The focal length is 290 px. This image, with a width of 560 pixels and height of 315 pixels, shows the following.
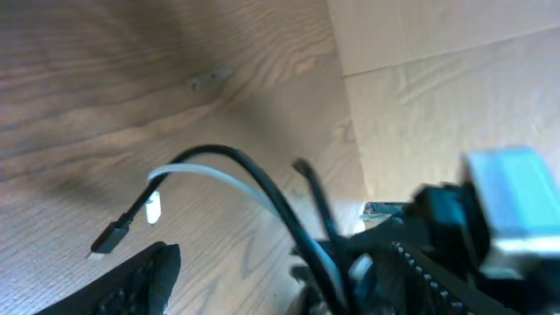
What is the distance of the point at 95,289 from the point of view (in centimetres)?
6.3

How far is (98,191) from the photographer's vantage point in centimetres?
23.9

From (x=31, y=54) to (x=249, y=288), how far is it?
13.84 inches

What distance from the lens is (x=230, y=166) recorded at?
0.380 m

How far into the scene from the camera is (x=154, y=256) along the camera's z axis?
3.34 inches

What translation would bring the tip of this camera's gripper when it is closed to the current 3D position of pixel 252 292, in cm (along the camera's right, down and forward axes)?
(-4.1, 15.8, 30.7)

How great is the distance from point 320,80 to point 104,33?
48.0 cm

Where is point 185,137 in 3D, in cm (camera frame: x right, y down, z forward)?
(-10.9, -2.2, 32.0)

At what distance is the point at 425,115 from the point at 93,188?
0.739 meters

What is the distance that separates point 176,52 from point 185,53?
0.042ft

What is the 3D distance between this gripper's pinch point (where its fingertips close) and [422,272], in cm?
4.3

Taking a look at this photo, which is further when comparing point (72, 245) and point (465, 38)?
point (465, 38)

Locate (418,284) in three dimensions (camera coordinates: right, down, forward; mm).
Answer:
(38, 35, 77)

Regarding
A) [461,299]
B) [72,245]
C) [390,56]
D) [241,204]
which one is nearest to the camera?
[461,299]

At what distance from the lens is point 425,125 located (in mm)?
744

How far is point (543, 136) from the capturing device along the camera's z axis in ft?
2.091

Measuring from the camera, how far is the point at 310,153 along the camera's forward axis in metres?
0.585

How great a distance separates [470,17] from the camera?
1.995ft

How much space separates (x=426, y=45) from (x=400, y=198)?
0.441m

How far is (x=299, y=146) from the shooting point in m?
0.549

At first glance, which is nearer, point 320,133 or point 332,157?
point 320,133

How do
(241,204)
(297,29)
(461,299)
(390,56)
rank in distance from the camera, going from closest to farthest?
(461,299) < (241,204) < (297,29) < (390,56)

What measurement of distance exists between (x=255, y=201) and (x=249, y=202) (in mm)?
13

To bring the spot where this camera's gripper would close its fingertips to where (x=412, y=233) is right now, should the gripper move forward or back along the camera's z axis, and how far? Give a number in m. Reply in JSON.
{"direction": "forward", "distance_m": 0.062}

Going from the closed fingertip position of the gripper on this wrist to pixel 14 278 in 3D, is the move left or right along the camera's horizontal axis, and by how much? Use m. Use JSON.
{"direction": "left", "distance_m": 0.181}

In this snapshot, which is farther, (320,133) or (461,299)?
(320,133)

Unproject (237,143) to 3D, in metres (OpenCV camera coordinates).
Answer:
(-0.062, -0.019, 0.396)
